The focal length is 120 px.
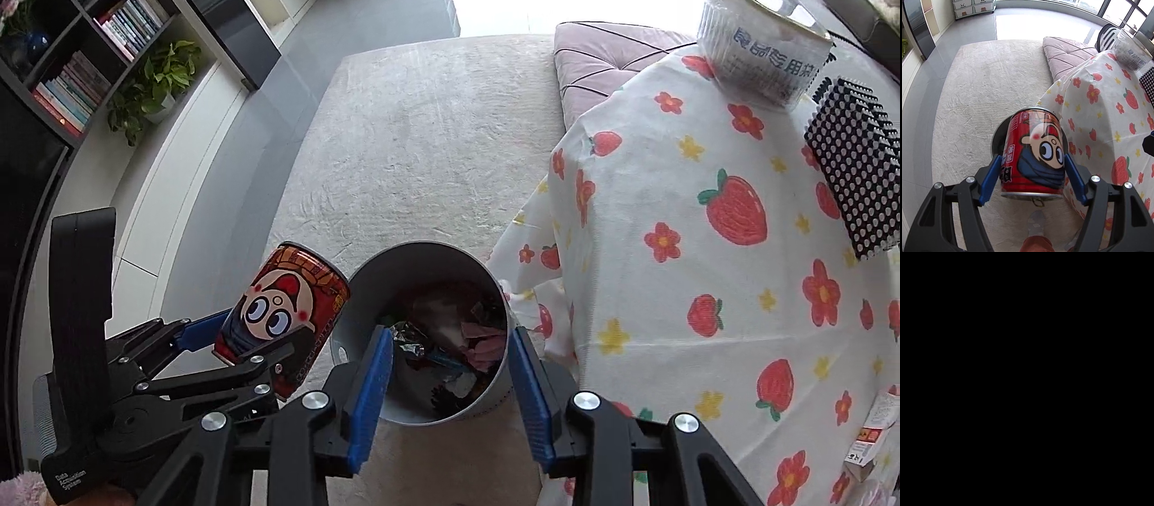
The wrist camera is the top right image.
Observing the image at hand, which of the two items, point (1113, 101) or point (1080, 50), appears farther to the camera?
point (1080, 50)

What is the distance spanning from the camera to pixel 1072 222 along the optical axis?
18.71 inches

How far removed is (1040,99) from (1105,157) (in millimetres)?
476

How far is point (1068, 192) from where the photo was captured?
47.8 cm

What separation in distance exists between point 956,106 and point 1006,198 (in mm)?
591

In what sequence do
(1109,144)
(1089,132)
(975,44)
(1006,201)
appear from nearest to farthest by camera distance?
1. (1109,144)
2. (1089,132)
3. (1006,201)
4. (975,44)

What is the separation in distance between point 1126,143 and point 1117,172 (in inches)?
3.13

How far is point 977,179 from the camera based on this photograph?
0.240 feet

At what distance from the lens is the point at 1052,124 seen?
113 mm

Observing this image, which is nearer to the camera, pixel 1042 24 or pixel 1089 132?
pixel 1089 132

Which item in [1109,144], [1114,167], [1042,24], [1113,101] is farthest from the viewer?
[1042,24]

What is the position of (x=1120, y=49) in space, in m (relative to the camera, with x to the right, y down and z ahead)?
(0.362, -0.306, 0.288)

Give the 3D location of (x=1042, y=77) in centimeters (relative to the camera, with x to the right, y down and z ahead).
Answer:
(9.5, -32.5, 75.3)

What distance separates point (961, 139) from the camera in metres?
0.579

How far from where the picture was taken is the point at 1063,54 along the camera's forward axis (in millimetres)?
733

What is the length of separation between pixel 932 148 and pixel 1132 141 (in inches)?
35.89

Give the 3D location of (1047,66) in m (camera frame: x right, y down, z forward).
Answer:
(0.140, -0.431, 0.792)

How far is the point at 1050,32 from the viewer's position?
1.178m

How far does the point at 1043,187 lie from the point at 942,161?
26.88 inches

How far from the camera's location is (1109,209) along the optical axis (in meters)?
0.203

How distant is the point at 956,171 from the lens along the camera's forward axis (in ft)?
1.714

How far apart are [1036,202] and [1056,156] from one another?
0.553 metres

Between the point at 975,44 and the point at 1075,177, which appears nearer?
the point at 1075,177
